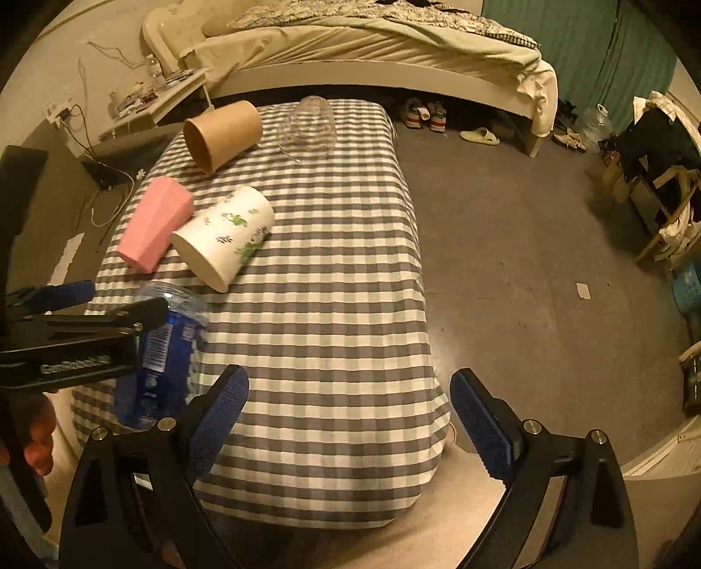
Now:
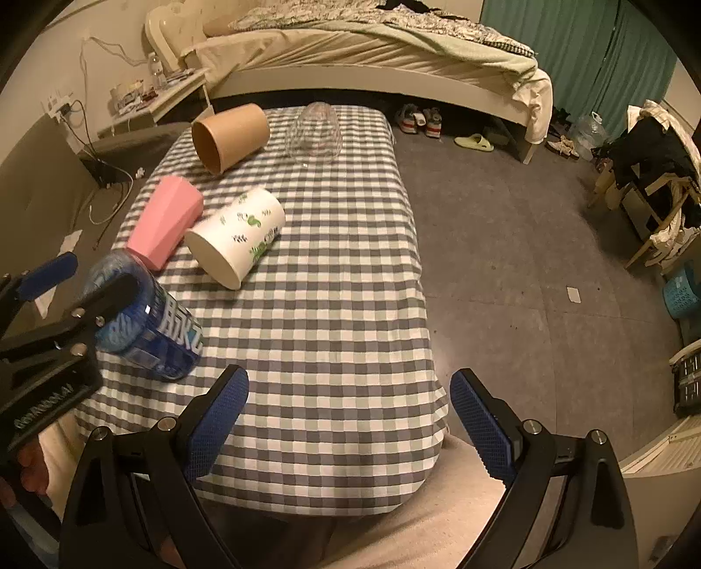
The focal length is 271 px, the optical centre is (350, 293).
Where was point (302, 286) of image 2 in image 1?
[293, 288]
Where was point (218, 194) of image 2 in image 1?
[210, 193]
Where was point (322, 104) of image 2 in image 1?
[316, 98]
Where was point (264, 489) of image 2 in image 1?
[252, 499]
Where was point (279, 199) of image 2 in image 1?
[270, 197]
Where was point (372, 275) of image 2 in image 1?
[367, 274]
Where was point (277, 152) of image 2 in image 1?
[271, 149]
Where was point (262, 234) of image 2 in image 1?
[249, 234]
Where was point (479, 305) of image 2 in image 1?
[486, 302]
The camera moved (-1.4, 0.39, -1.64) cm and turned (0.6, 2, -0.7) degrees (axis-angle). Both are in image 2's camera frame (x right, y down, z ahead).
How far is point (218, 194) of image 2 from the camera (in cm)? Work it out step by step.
In image 1: (210, 193)
Lens distortion: too large to triangulate
Depth by eye ≈ 30.2 cm
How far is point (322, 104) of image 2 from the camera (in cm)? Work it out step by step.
In image 1: (316, 98)
Lens distortion: too large to triangulate
Depth by eye ≈ 32.3 cm
